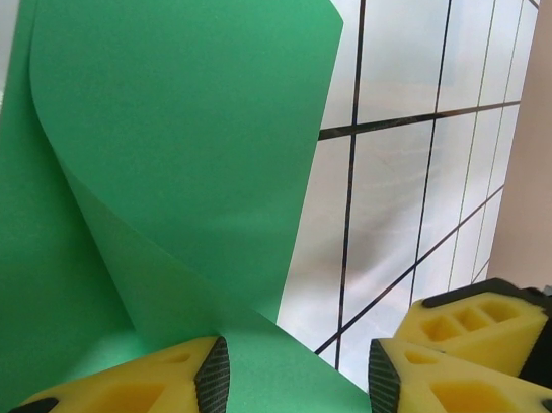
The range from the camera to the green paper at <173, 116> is 10 centimeters.
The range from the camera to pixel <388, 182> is 21 centimeters.
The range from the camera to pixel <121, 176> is 9 centimeters.
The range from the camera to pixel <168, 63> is 9 centimeters.
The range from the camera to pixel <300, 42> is 13 centimeters.
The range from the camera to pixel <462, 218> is 35 centimeters.
